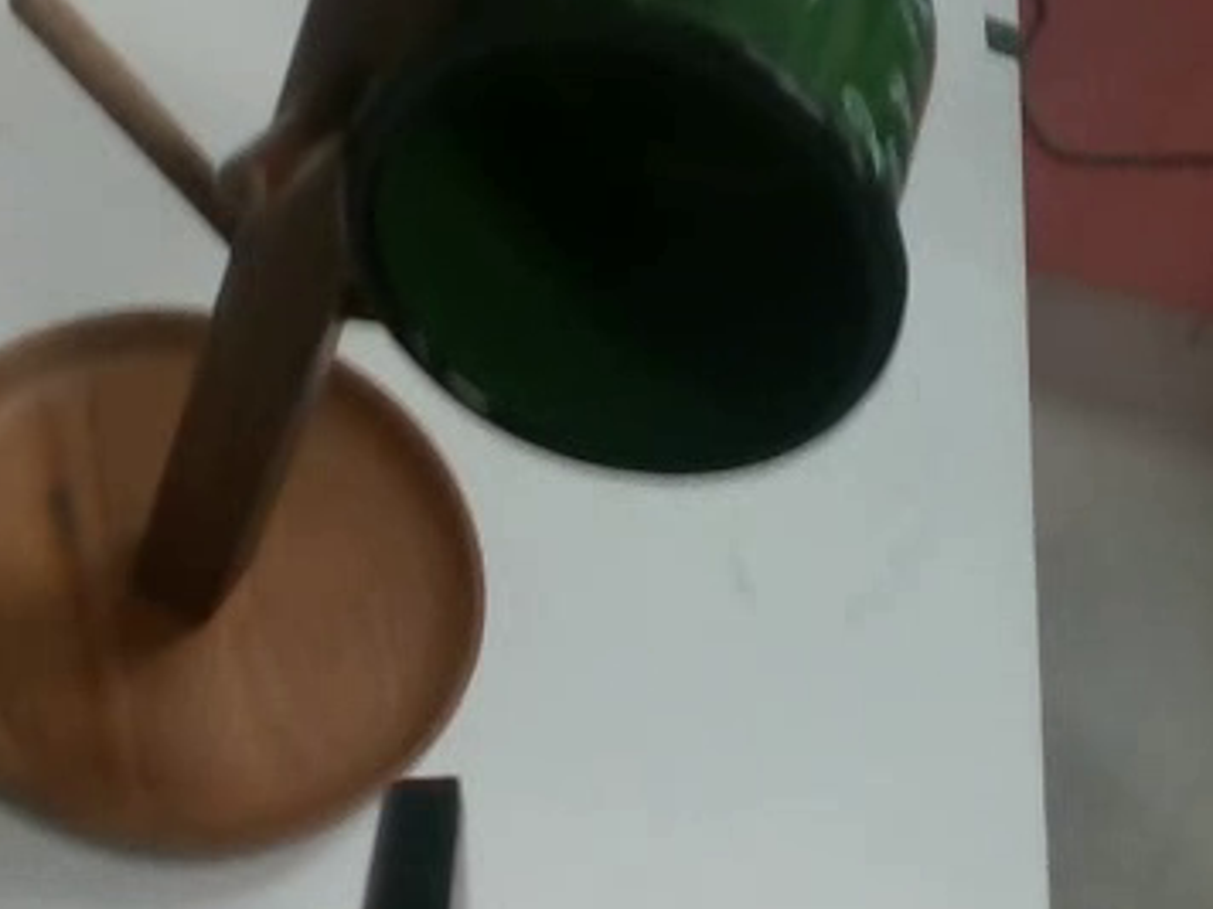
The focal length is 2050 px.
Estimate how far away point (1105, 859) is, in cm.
126.6
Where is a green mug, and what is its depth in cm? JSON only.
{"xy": [628, 192], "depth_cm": 38.0}
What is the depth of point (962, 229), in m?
0.694
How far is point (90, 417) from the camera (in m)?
0.532
